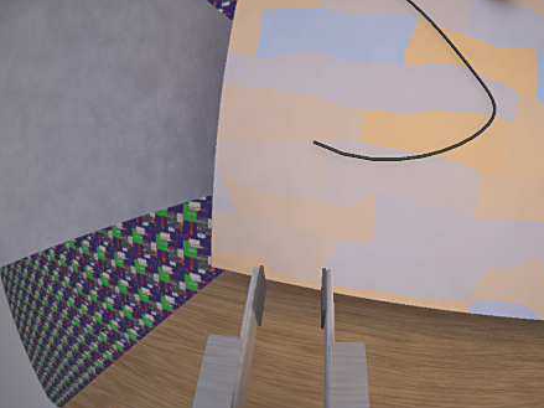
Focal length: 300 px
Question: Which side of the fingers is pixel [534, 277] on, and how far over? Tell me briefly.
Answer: 32.2 cm right.

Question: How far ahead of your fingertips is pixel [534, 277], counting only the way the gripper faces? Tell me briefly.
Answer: About 12.4 cm.

